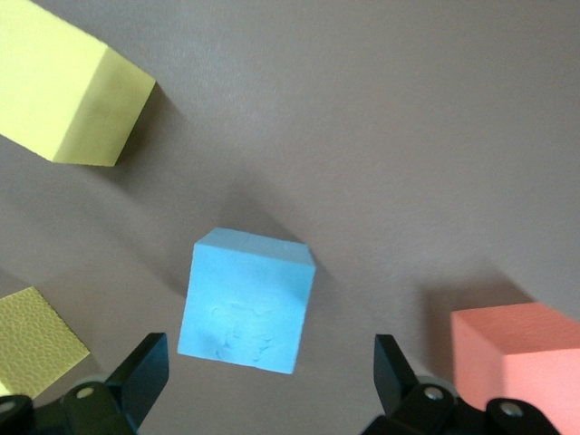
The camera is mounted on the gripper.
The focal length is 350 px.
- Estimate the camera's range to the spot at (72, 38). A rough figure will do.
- Approx. 16 cm.
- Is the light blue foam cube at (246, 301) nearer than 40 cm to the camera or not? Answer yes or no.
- Yes.
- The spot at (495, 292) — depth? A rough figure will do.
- Approx. 24 cm.
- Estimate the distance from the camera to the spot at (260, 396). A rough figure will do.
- Approx. 25 cm.
